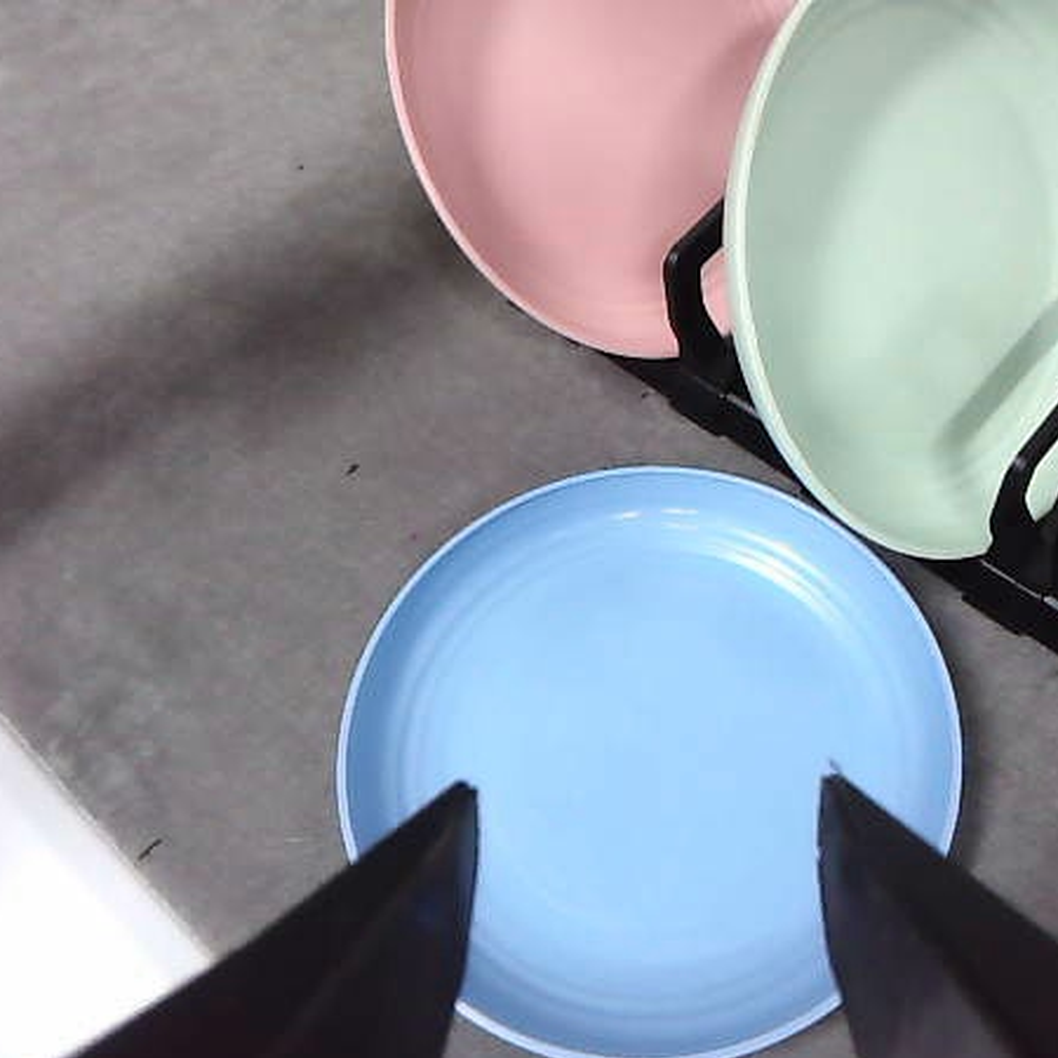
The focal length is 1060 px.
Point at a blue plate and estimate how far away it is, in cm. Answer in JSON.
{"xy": [647, 652], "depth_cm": 37.7}
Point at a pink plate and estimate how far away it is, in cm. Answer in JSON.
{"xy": [567, 128], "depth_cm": 41.0}
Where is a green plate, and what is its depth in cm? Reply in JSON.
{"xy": [943, 186], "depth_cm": 36.9}
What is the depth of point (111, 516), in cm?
42.8
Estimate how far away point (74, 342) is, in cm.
47.3
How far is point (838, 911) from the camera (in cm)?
10.7
